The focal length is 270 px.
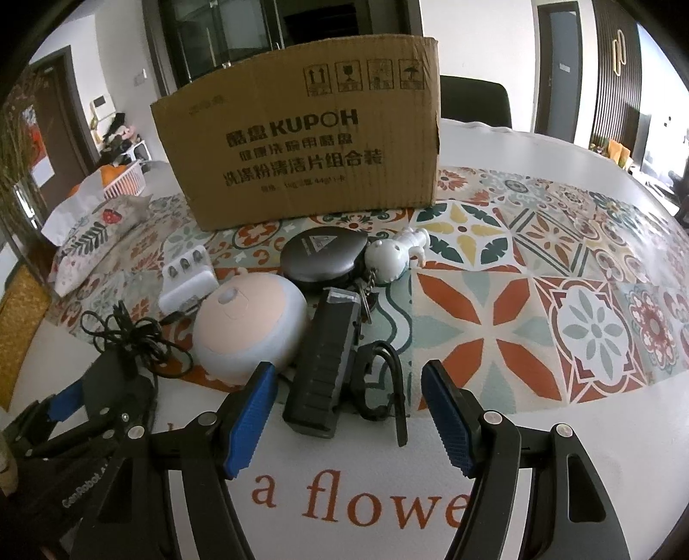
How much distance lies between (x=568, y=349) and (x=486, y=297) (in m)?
0.067

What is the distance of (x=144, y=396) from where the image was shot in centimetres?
11.9

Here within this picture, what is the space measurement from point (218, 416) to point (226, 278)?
14.4 centimetres

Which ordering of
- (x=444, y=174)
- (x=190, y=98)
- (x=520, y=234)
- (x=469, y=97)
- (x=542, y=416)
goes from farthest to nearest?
(x=469, y=97)
(x=444, y=174)
(x=520, y=234)
(x=190, y=98)
(x=542, y=416)

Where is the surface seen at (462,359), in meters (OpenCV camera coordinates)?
(0.061, 0.034, 0.130)

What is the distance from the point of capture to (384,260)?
154 millimetres

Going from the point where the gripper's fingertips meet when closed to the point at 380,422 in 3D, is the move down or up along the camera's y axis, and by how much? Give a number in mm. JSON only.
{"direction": "down", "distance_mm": 23}

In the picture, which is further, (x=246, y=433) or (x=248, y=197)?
(x=248, y=197)

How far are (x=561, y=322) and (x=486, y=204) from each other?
14.2cm

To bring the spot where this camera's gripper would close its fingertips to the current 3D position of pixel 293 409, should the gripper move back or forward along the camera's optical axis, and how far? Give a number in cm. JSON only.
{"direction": "back", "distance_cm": 3.0}

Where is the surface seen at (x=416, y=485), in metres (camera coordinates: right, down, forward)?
(0.030, 0.083, 0.093)

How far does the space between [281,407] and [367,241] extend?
112 mm

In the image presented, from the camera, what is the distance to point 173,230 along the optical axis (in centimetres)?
27.3

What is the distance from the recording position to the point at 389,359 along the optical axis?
0.417 feet

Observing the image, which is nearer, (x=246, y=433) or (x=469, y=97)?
(x=246, y=433)

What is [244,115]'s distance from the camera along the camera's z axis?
5.94 inches

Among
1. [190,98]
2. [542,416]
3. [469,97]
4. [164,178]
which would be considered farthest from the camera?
[469,97]

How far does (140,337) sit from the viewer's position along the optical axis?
135 millimetres

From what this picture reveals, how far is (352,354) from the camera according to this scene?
0.118 m

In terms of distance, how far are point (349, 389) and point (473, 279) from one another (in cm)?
11.3

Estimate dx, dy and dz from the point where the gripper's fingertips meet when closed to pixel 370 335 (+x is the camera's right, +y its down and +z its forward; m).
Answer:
(0.011, -0.014, 0.019)

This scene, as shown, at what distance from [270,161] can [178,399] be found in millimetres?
185

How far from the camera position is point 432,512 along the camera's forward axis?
3.27 inches

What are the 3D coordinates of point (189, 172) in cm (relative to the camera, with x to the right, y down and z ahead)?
(-13.6, -10.6, 17.9)

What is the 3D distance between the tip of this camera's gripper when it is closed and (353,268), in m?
0.060

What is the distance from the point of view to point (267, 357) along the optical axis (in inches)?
4.64

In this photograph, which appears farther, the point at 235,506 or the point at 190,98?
the point at 190,98
